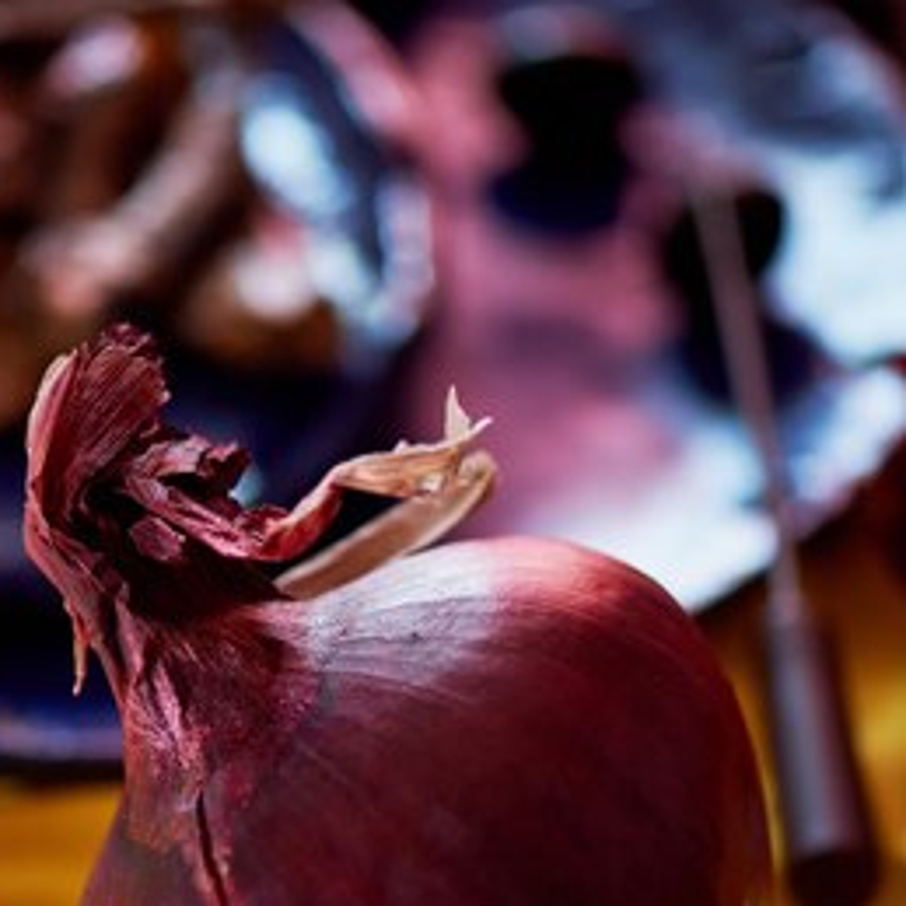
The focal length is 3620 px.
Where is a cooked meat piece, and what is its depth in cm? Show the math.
Pixel: (152, 208)
Edge pixels: (50, 337), (246, 71)
Size in pixels = sqrt((246 - 50)**2 + (337 - 71)**2) = 330 px
Real size ~ 5.3 cm
Distance from the camera = focal length * real size / size in pixels = 3620 * 5.3 / 330 = 58.1 cm
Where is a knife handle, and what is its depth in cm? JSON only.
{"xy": [816, 771], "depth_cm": 48.9}
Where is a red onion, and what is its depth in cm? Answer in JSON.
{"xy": [393, 841], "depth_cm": 39.4}
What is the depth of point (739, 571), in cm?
53.0
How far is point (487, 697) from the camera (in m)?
0.399
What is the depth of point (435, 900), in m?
0.392
